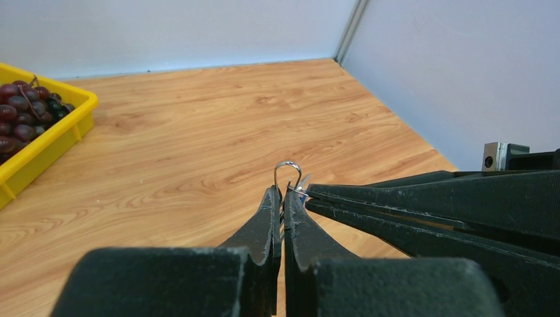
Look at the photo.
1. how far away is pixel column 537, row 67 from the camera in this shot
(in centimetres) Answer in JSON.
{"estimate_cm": 59.2}
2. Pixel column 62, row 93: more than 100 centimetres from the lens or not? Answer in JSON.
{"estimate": false}
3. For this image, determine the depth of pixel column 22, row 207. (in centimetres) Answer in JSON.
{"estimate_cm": 37.6}
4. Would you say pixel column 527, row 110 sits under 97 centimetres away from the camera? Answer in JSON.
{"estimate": true}
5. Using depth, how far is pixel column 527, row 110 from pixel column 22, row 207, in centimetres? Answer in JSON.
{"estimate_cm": 93.6}
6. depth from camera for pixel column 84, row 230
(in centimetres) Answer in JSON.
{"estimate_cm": 37.7}
